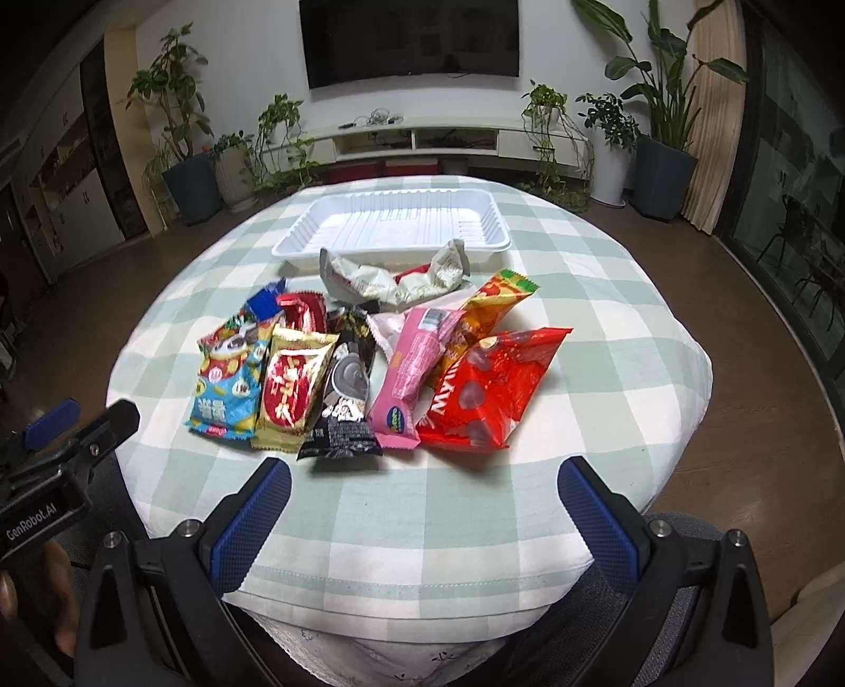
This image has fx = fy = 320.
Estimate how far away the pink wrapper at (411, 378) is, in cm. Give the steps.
Actual size ≈ 10.1 cm
Endpoints: (387, 448), (435, 309)
Apparent size = √((435 - 387)² + (448 - 309)²) = 147 px
Depth = focal length · actual size / apparent size = 320 · 10.1 / 147 = 22.0 cm
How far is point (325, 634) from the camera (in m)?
0.129
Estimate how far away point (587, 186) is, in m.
1.727
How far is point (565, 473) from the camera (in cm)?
9.8
